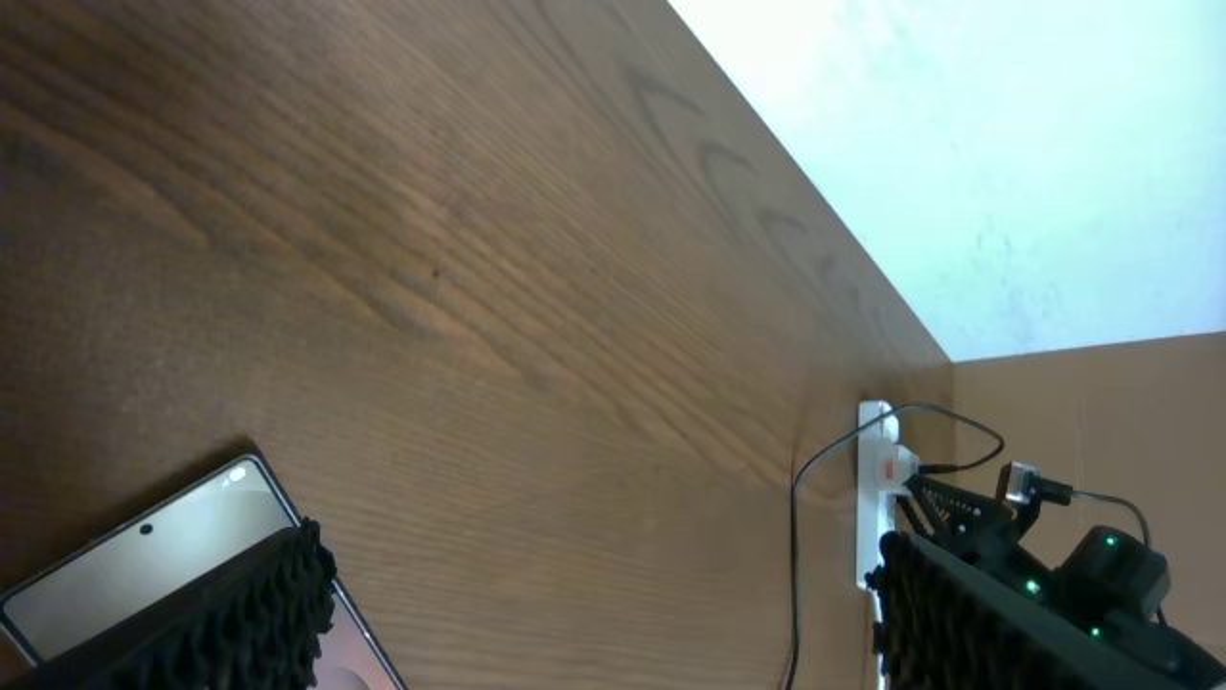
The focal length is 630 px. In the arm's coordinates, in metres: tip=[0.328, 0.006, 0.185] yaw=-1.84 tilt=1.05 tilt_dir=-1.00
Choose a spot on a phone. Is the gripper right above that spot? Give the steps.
Phone: pixel (232, 508)
Going straight down, the gripper lands at: (194, 524)
Offset right in the picture: about 0.011 m
Offset up in the picture: about 0.005 m
Picture right, in the arm's axes = (cos(yaw), sin(yaw)) = (cos(-1.84), sin(-1.84)) = (-0.266, -0.964)
Picture up, in the arm's axes = (-sin(yaw), cos(yaw)) = (0.964, -0.266)
Move = offset right * picture right + offset up * picture up = 0.011 * (-0.266, -0.964) + 0.005 * (0.964, -0.266) = (0.002, -0.012) m
Target = tip + move = (0.328, 0.006) + (0.002, -0.012) = (0.330, -0.006) m
Length of the move = sqrt(0.002^2 + (-0.012)^2) = 0.012 m
Lined up (within 0.02 m)? 0.012 < 0.02, so yes
